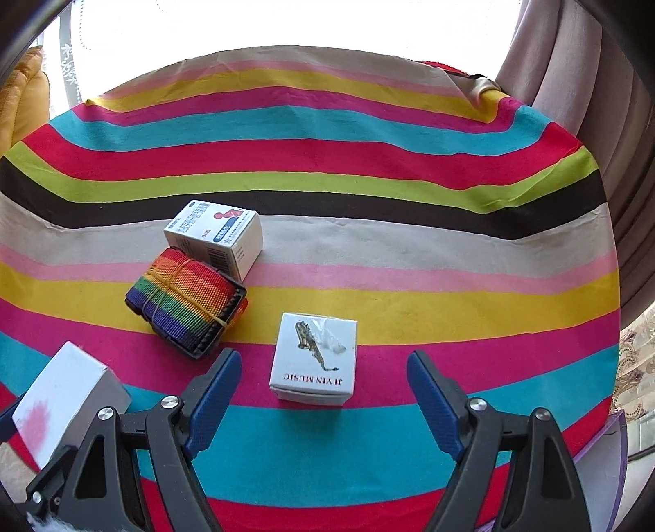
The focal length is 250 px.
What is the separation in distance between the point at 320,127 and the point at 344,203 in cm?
14.8

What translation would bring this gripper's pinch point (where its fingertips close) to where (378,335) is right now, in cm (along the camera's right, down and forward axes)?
(3.8, 0.0, 4.0)

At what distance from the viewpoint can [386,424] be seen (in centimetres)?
13.4

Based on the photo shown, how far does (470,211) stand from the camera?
27.4cm

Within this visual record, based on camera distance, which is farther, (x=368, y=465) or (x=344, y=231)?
(x=344, y=231)

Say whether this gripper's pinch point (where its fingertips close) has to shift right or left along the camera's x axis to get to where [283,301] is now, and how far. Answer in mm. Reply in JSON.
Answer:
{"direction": "left", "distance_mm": 29}

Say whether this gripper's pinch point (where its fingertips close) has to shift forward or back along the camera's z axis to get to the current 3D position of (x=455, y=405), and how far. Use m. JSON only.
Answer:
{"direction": "back", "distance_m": 0.059}

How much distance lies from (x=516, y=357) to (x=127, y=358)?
311 millimetres

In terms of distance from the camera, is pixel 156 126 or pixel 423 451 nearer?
pixel 423 451

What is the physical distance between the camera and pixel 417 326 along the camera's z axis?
0.17 m

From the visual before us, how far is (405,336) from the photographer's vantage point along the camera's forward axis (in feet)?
0.56

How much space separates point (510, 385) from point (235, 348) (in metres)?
0.21

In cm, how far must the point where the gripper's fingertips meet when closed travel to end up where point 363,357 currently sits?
4.1

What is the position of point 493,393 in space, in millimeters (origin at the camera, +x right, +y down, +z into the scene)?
(129, 83, 144)

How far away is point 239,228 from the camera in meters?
0.16

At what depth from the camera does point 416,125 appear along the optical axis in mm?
324

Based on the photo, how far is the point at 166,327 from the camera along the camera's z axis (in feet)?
0.41

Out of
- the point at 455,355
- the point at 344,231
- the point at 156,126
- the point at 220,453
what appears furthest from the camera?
the point at 156,126

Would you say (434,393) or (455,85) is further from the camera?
(455,85)

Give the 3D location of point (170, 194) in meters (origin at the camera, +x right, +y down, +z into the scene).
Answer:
(-0.183, -0.106, 0.249)

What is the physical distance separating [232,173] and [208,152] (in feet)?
0.21

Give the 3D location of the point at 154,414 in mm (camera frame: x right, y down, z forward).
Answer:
(-56, 44, 61)

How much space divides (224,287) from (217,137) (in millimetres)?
271

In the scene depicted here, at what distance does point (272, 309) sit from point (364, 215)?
0.438 ft

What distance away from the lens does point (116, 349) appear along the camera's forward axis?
14.1 cm

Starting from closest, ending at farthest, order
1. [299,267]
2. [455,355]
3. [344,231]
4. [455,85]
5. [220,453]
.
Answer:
1. [220,453]
2. [455,355]
3. [299,267]
4. [344,231]
5. [455,85]

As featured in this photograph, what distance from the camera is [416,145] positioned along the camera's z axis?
1.034ft
